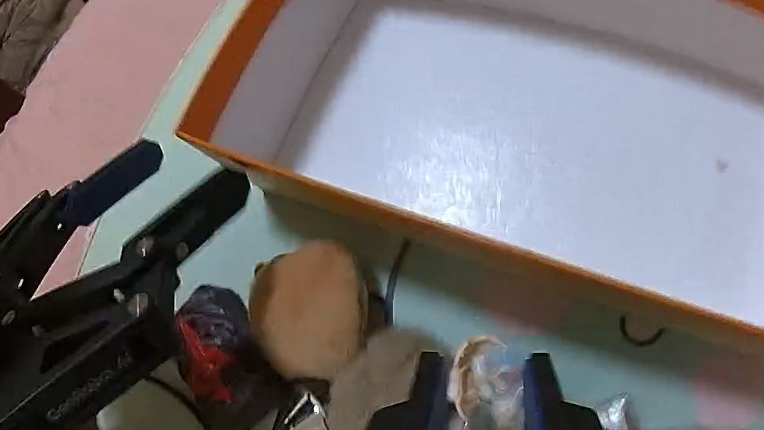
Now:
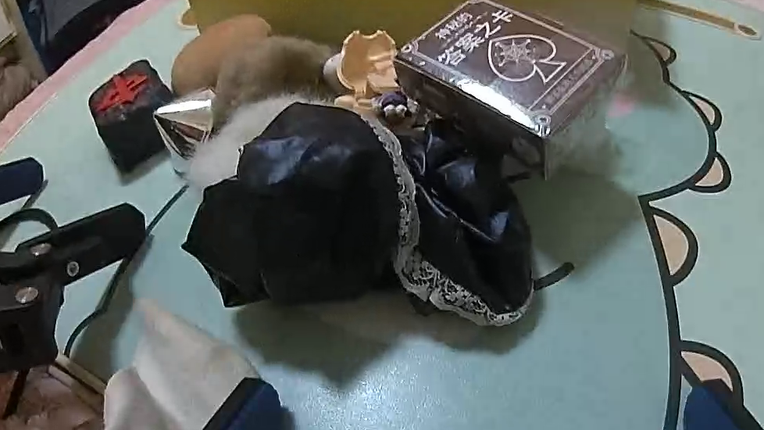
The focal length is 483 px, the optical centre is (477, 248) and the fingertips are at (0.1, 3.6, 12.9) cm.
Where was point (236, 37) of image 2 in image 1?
[328, 341]
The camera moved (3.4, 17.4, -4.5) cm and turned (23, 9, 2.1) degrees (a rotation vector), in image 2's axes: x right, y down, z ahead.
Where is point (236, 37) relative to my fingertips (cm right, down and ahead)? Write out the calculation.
Match in image 1: (328, 341)
Lens distortion: too large to triangulate
Depth ≈ 17.3 cm
Right of the camera ≈ -10.3 cm
Down from the camera ≈ -9.0 cm
From the fingertips = (right, down, depth) - fingertips = (-10.3, -9.0, 17.3) - (0.1, 3.6, 12.9) = (-10.4, -12.6, 4.4) cm
Between the fingers? no
